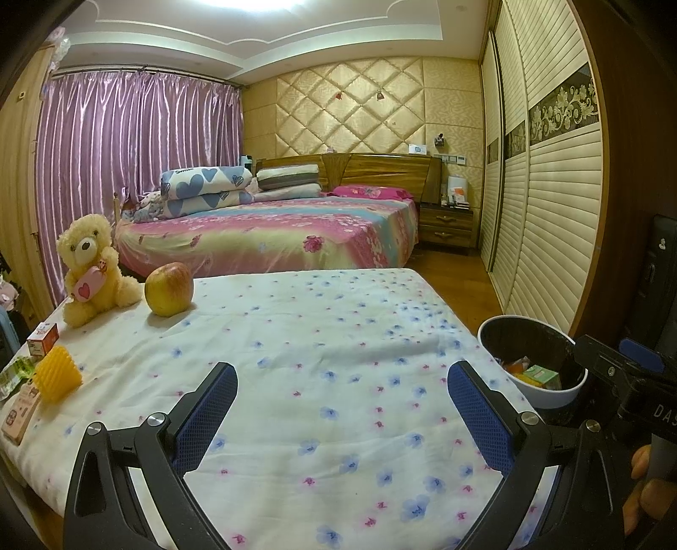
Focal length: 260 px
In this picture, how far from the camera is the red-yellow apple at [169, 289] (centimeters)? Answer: 33.9cm
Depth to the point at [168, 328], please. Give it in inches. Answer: 12.8in
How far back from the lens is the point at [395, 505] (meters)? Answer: 0.129m
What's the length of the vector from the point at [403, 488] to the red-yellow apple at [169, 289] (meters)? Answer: 0.392m
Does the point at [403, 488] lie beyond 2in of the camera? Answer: yes
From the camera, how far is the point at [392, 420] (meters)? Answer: 0.203m
